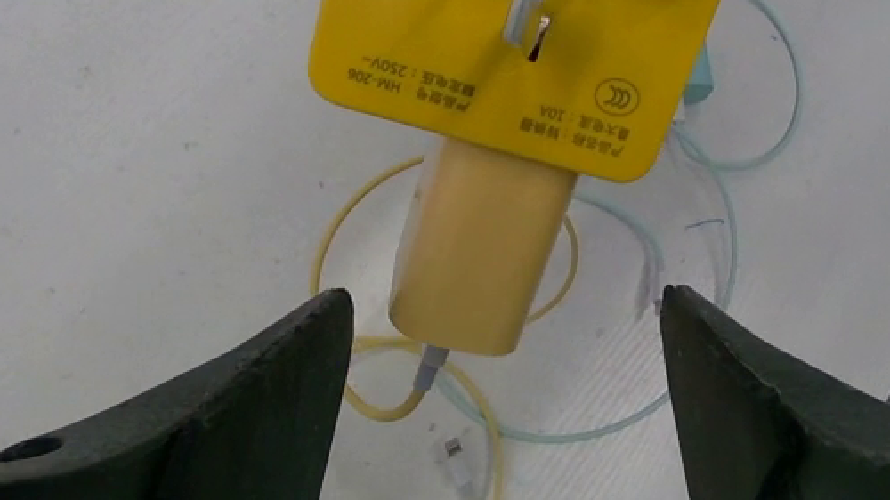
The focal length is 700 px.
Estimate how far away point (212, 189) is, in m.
0.347
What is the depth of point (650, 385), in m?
0.353
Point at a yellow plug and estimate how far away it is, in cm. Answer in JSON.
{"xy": [509, 15], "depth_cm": 10.9}
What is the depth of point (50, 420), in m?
0.303
